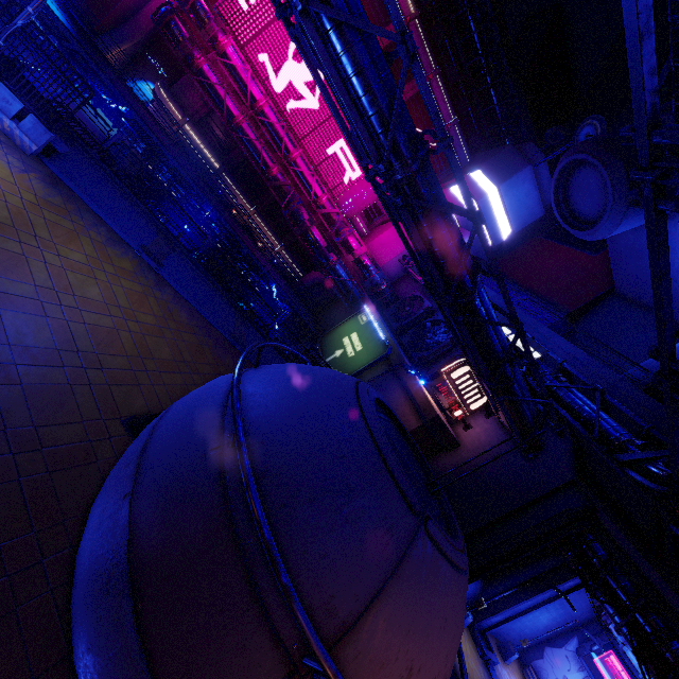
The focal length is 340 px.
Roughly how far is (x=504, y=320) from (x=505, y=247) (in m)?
27.0

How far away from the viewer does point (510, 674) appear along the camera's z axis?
23281 mm

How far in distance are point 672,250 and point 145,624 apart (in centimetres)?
3111

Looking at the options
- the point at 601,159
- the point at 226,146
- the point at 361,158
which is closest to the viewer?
the point at 361,158

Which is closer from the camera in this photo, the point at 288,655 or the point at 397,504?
the point at 288,655

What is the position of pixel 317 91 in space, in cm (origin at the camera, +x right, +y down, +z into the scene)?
(-210, -2392, 3278)

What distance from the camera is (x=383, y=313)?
34.3m

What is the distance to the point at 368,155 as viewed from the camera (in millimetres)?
10258

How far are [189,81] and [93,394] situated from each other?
123 ft

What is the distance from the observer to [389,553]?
15.4 feet

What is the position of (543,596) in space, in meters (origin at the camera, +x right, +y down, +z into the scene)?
(12.75, 16.06, 21.19)

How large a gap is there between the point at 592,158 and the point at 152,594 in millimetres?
25627

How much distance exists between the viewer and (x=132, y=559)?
4.50 metres

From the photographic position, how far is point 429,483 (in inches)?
295

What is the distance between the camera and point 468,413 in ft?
65.7

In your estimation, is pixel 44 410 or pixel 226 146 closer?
pixel 44 410

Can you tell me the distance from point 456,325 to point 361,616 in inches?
450

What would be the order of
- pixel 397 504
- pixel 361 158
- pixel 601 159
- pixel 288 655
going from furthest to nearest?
pixel 601 159 > pixel 361 158 > pixel 397 504 > pixel 288 655

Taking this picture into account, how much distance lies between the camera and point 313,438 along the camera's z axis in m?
5.29

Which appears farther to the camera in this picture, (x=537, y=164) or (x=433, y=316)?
(x=537, y=164)

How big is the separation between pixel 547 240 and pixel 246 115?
113 feet

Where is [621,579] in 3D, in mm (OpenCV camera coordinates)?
(13126, 11198, 15820)

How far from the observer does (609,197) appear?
18703mm
